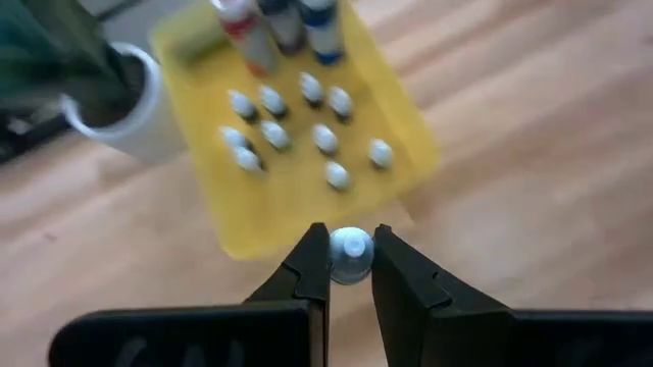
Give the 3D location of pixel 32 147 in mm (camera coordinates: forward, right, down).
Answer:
(381, -347, -46)

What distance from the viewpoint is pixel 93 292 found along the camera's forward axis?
0.33 meters

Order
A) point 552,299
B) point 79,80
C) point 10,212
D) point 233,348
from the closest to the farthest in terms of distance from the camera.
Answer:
point 233,348
point 79,80
point 552,299
point 10,212

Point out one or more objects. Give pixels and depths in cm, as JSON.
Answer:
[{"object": "translucent yellow rectangular tray", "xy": [297, 205], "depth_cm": 32.5}]

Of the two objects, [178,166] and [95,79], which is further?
[178,166]

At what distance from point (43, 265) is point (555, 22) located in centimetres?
59.3

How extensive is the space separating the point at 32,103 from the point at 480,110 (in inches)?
14.85

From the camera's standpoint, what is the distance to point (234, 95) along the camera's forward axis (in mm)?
312

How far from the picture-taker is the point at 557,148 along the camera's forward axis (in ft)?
1.01

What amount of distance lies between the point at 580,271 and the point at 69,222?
1.642ft

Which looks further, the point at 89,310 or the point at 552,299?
the point at 89,310

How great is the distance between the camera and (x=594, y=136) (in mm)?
305

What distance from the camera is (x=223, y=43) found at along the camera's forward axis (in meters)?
0.38

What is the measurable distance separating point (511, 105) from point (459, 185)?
0.320 feet

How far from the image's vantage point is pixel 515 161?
1.013ft

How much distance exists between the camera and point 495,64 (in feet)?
1.10

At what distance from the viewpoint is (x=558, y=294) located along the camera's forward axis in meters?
0.28

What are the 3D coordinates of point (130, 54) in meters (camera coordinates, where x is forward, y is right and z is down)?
(0.309, -0.188, -0.125)
